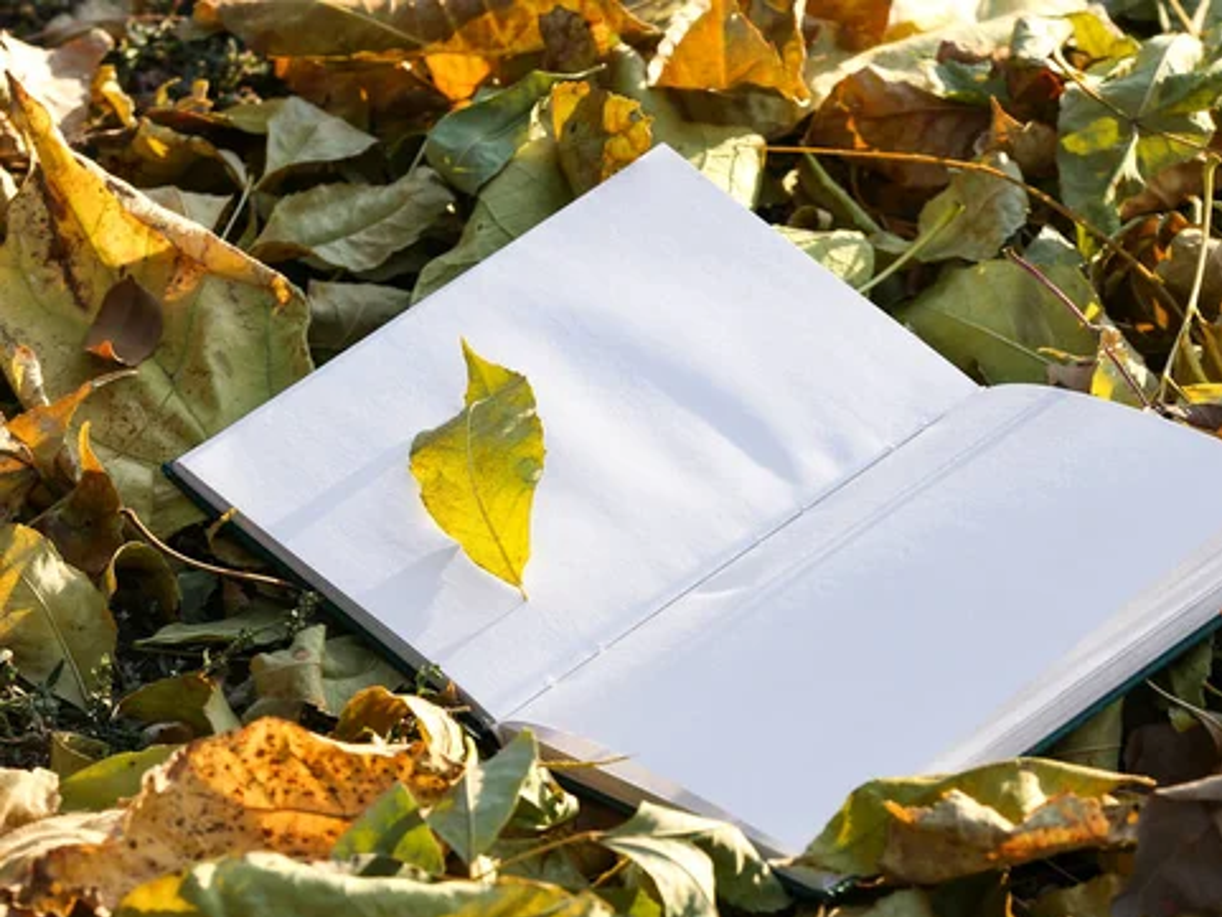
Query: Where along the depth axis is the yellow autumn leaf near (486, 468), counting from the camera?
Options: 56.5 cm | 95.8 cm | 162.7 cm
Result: 95.8 cm
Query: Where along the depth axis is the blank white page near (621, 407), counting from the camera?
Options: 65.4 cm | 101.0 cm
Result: 101.0 cm
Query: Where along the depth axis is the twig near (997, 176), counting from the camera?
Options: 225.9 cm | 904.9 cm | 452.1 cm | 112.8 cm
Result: 112.8 cm
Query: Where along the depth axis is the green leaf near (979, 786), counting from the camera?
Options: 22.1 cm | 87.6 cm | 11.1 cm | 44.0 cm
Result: 87.6 cm
